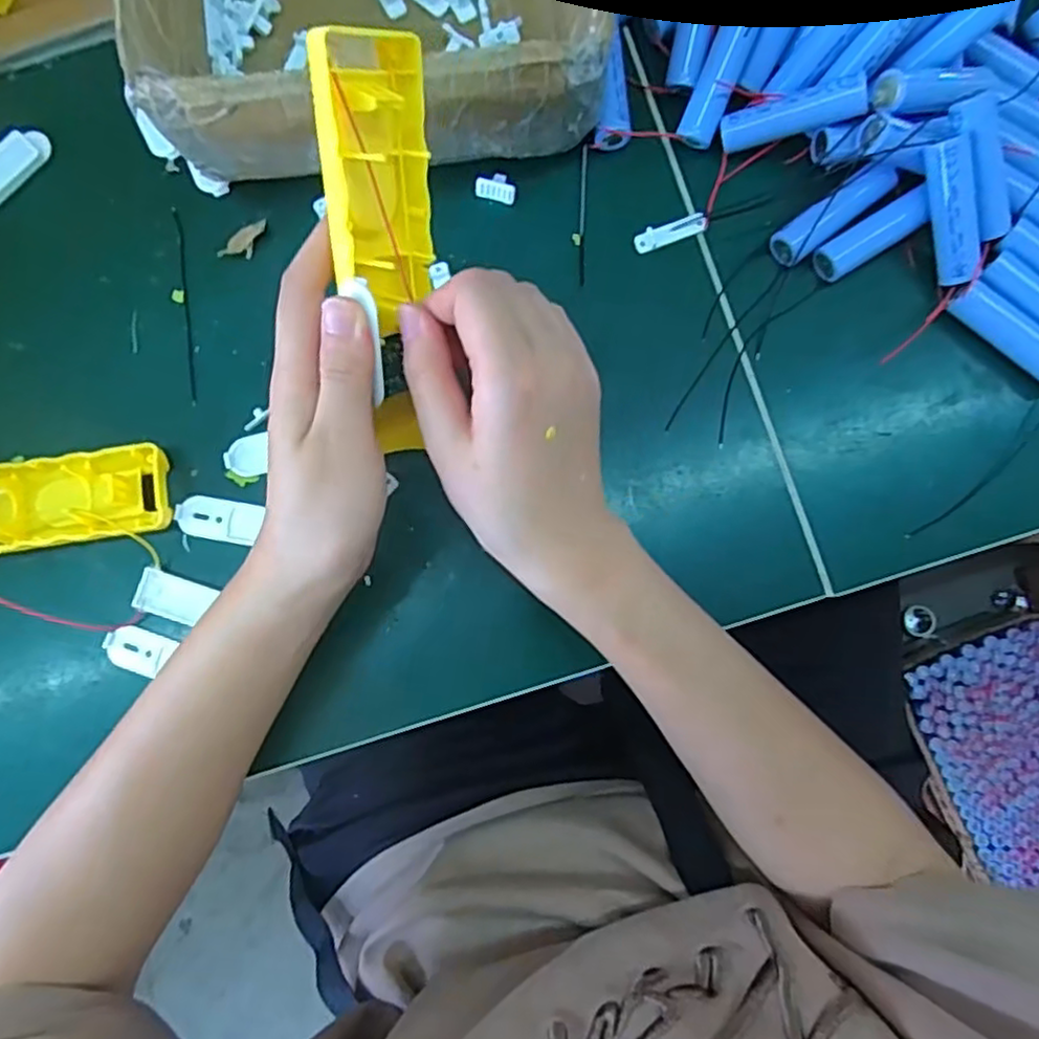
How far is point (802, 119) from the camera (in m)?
0.33
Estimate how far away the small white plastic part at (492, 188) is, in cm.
35.6
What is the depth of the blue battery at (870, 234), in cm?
34.2
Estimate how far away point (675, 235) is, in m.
0.35
